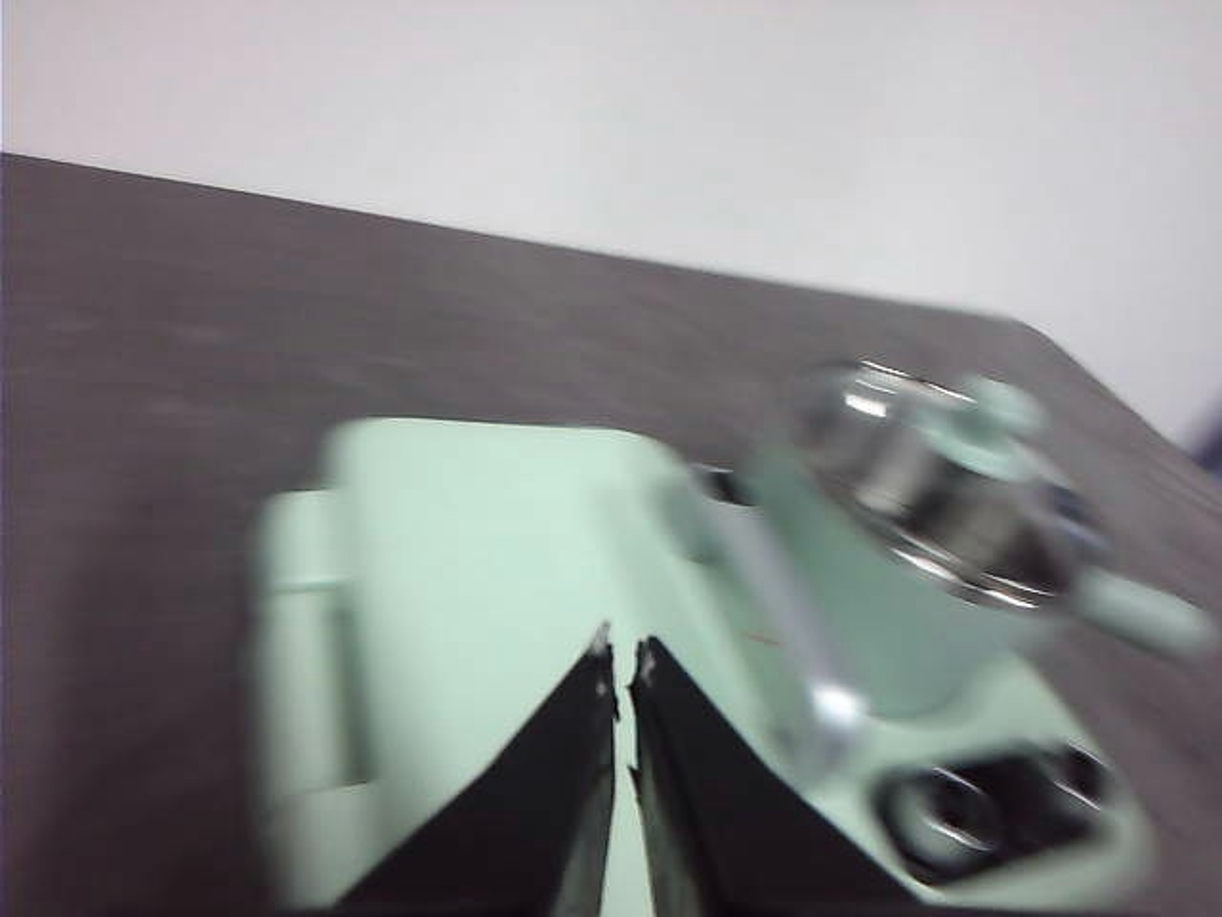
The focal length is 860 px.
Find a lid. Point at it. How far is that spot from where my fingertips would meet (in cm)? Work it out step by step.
Where the fingertips would meet: at (632, 667), depth ≈ 12.3 cm
Lid: at (930, 463), depth ≈ 37.9 cm
Forward = object depth - fingertip depth = 37.9 - 12.3 = 25.6 cm
Right of the fingertips ≈ 13.2 cm
Down from the fingertips ≈ -2.8 cm
Distance = √(forward² + right² + down²) = √(25.6² + 13.2² + (-2.8)²) = 28.9 cm
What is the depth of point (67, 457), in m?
0.41
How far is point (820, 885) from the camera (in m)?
0.07
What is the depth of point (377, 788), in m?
0.26
